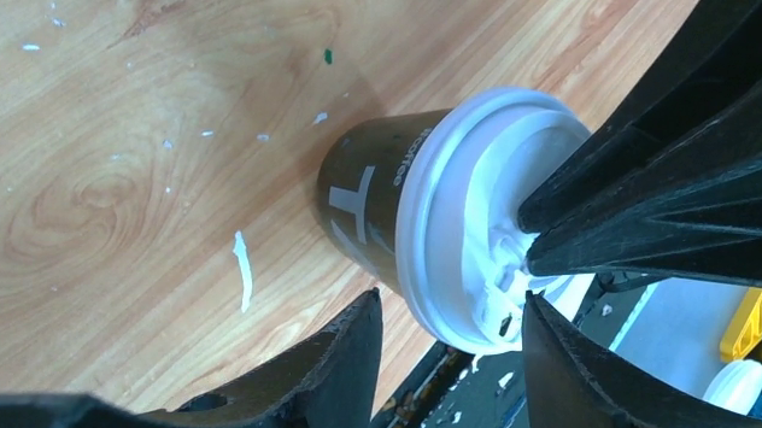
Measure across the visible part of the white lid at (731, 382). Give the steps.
True size ≈ 5.4 cm
Edge pixels: (716, 376), (760, 393)
Size in pixels = √((760 - 716)² + (393 - 376)²) = 47 px
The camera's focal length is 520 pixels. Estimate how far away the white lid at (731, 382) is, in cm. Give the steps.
Distance = focal length · true size / size in pixels = 520 · 5.4 / 47 = 59.7 cm
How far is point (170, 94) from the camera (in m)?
0.18
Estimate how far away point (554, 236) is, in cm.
14.8
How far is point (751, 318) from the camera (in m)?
0.60
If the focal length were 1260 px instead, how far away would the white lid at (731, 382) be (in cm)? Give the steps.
Distance = focal length · true size / size in pixels = 1260 · 5.4 / 47 = 144.8 cm
